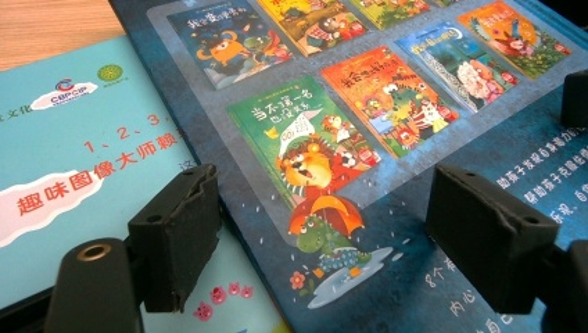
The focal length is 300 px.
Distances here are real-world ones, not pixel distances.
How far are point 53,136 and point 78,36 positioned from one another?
8.5 cm

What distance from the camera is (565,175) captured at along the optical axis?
140 mm

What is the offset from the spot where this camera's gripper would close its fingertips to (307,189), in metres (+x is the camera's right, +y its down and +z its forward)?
(-0.005, 0.002, 0.010)

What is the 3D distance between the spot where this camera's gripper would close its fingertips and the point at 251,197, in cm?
2.6

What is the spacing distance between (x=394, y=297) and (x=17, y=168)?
160mm

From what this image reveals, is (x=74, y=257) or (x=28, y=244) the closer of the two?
(x=74, y=257)

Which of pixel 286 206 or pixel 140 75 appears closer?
pixel 286 206

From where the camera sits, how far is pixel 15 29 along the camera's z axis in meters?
0.170

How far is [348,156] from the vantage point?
5.24 inches

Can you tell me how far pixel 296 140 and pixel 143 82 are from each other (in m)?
0.085

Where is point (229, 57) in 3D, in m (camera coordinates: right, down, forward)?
(-0.034, -0.057, 0.157)

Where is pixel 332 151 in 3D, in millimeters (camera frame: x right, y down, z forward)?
(16, -7, 134)

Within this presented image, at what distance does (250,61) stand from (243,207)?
3.28 inches

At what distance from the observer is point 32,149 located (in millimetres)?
130

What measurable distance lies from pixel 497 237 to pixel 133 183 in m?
0.130

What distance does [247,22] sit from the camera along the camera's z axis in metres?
0.171

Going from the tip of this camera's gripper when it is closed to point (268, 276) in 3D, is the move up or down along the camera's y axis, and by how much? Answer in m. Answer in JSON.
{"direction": "down", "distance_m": 0.032}

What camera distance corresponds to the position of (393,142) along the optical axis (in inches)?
5.49

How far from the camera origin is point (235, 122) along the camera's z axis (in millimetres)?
138

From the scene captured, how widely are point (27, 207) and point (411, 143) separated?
0.538 ft

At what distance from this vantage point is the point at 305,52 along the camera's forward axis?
164 millimetres

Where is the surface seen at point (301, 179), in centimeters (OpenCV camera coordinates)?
(0.3, 0.5, 12.6)

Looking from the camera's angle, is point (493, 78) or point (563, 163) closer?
point (563, 163)

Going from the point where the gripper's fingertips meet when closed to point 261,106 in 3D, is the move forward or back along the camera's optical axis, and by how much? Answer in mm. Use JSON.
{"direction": "forward", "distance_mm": 30}

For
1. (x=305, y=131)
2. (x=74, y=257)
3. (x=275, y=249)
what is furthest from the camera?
(x=305, y=131)

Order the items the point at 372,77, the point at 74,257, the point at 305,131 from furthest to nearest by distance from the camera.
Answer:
the point at 372,77 → the point at 305,131 → the point at 74,257

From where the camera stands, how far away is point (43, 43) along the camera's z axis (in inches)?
6.71
